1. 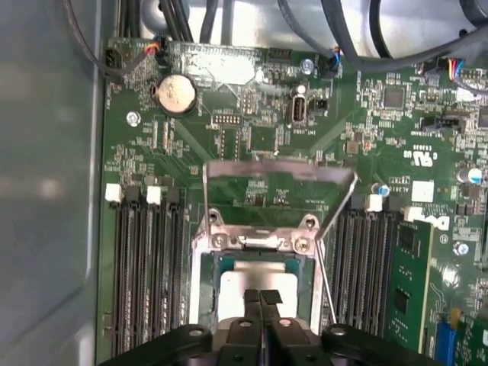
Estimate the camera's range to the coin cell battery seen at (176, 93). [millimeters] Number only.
163
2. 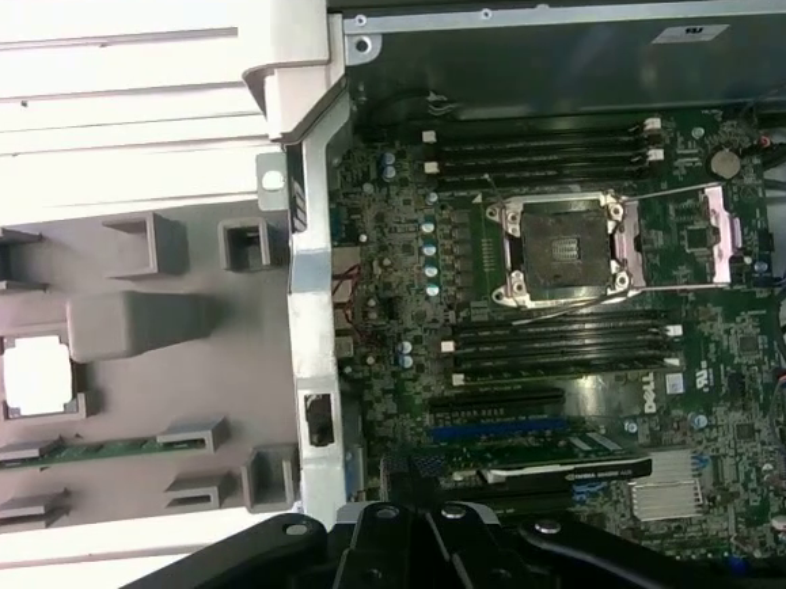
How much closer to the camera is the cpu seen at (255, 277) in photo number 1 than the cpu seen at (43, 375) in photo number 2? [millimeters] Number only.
185
